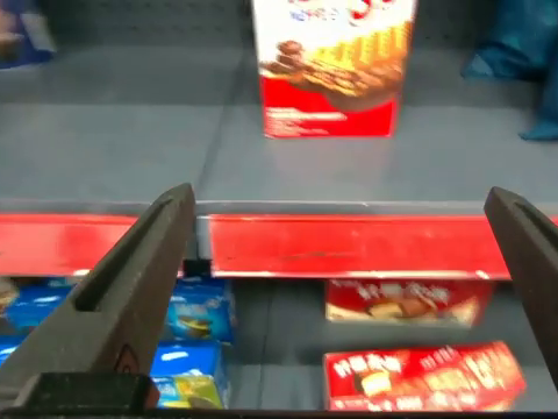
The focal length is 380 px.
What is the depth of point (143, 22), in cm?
45.2
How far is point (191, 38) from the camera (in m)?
0.46
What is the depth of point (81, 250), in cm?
24.5
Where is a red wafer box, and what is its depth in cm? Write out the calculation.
Pixel: (463, 378)
Edge pixels: (327, 381), (522, 375)
Size in the image = sqrt((522 - 327)^2 + (381 - 375)^2) = 195 px
True size: about 25.6 cm
Distance = focal length * true size / size in the image = 380 * 25.6 / 195 = 49.9 cm
